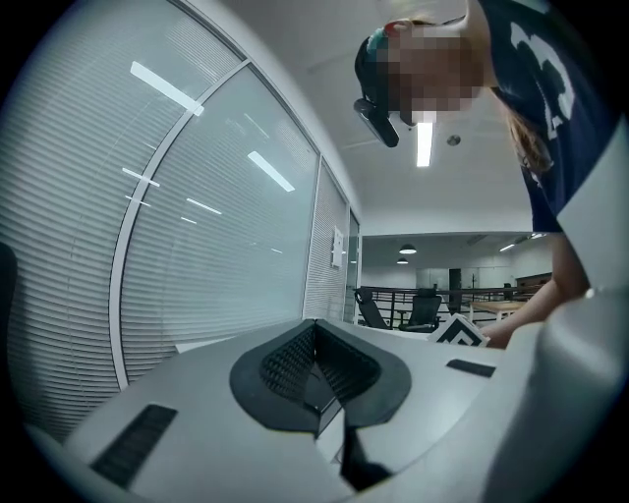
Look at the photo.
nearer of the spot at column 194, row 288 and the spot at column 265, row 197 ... the spot at column 194, row 288
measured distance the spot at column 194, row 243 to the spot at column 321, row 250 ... 113.6 cm
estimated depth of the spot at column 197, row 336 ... 46.5 cm
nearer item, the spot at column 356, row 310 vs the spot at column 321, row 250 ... the spot at column 321, row 250
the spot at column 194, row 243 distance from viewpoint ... 48.5 cm
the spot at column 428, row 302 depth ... 212.3 cm
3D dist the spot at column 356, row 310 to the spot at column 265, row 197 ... 272.1 cm
